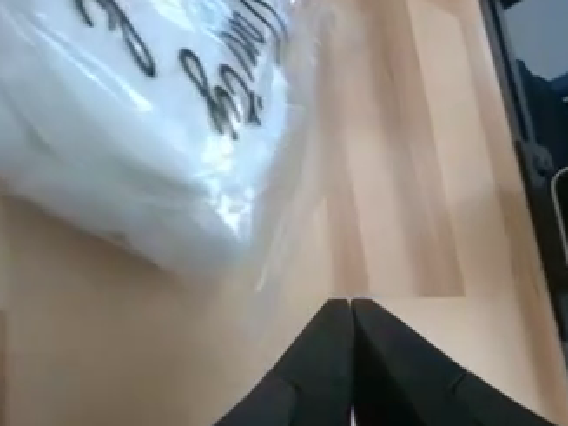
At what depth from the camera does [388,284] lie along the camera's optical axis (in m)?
0.156

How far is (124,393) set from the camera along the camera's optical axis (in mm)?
104

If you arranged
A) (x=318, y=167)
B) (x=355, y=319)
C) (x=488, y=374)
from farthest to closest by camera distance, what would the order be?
(x=488, y=374) → (x=318, y=167) → (x=355, y=319)

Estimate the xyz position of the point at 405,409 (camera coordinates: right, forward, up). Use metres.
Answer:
(0.015, 0.067, -0.024)

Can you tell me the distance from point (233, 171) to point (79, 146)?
0.095 ft

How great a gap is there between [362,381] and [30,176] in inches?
2.41

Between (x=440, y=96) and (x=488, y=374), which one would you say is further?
(x=440, y=96)

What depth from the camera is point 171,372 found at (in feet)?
0.363

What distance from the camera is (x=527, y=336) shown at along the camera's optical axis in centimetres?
19.3

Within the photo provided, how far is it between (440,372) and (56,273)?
0.069m

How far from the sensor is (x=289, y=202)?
142 millimetres

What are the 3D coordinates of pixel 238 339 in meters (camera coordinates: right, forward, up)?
(-0.010, 0.122, -0.027)

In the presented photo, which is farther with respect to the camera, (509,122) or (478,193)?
(509,122)

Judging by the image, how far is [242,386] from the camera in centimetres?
12.0

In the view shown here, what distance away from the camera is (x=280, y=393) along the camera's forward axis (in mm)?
66

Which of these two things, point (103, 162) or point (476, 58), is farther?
point (476, 58)

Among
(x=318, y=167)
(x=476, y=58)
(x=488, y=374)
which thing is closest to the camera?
(x=318, y=167)

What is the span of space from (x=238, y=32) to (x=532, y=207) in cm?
15.1

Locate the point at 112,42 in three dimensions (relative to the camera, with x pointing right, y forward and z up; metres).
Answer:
(-0.029, 0.095, 0.028)

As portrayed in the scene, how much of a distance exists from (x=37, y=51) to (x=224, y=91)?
0.111ft

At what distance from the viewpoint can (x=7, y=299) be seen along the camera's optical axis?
9.7 centimetres

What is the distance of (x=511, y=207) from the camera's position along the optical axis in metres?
0.211

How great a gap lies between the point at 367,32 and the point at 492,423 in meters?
0.150
